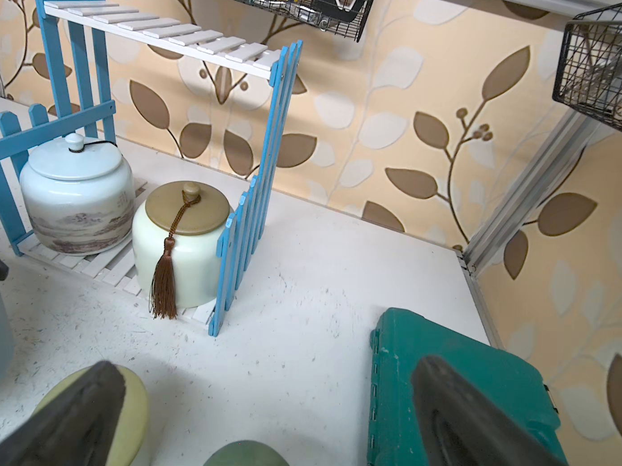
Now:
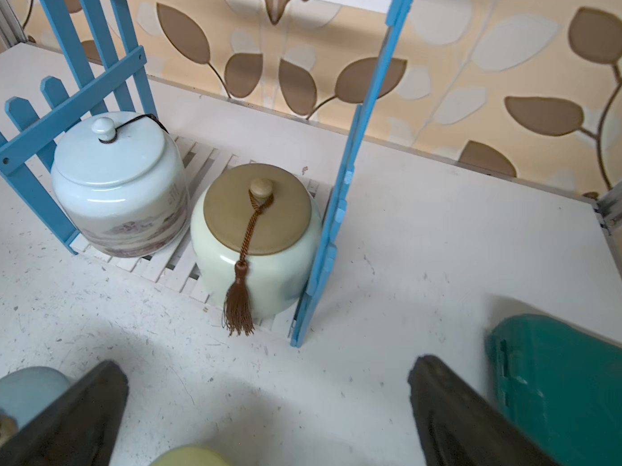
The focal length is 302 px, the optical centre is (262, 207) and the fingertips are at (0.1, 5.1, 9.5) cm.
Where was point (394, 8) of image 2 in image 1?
[270, 76]
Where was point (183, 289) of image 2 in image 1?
[118, 284]
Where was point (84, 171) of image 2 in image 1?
[52, 167]
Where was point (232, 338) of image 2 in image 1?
[157, 323]
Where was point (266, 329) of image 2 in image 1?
[188, 318]
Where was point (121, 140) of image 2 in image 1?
[86, 152]
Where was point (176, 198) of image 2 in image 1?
[124, 204]
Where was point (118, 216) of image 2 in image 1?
[73, 206]
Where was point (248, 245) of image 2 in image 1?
[176, 226]
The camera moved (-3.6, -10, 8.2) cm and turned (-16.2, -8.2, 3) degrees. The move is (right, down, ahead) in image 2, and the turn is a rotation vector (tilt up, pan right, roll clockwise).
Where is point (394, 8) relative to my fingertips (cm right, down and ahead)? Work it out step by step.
In image 1: (270, 76)
Lens distortion: small
With the camera's turn undone = (270, 76) rotated by (16.2, 8.2, -3) degrees = (309, -48)
Parallax in x = 309 - 394 = -85 px
Pixels from centre = 309 - 262 = 47 px
Depth = (focal length × move right - pixels from centre × move ahead) / parallax = (302 × (-3.6) - 47 × 8.2) / (-85) = (-1087.2 - 385.4) / (-85) = -1472.6 / (-85) = 17.3 cm
Right of the camera ≈ 7.6 cm
Down from the camera ≈ -10.6 cm
From the fingertips = (right, down, depth) - fingertips = (7.6, -10.6, 17.3) - (0.1, 5.1, 9.5) = (7.5, -15.7, 7.8) cm
If I closed now, would that point be between the fingertips? no
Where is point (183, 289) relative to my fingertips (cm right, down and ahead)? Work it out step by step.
In image 1: (118, 284)
Lens distortion: small
With the camera's turn undone = (118, 284) rotated by (16.2, 8.2, -3) degrees = (173, 201)
Parallax in y = 201 - 289 = -88 px
Pixels from centre = 201 - 207 = -6 px
Depth = (focal length × move down - pixels from centre × move ahead) / parallax = (302 × (-10) - (-6) × 8.2) / (-88) = (-3020 - (-49.2)) / (-88) = -2970.8 / (-88) = 33.8 cm
Right of the camera ≈ -9.0 cm
Down from the camera ≈ 8.7 cm
From the fingertips = (right, down, depth) - fingertips = (-9.0, 8.7, 33.8) - (0.1, 5.1, 9.5) = (-9.1, 3.6, 24.3) cm
If I closed now, would that point be between the fingertips? no
